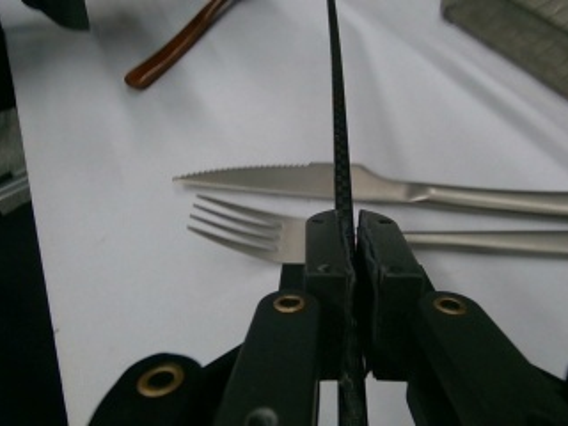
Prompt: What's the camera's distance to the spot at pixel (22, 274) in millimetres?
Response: 281

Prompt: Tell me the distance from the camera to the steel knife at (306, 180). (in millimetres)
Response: 190

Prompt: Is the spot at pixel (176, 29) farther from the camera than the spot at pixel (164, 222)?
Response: Yes.

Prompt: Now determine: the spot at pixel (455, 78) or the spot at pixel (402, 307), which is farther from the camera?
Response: spot at pixel (455, 78)

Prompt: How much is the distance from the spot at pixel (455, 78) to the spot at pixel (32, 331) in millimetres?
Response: 298

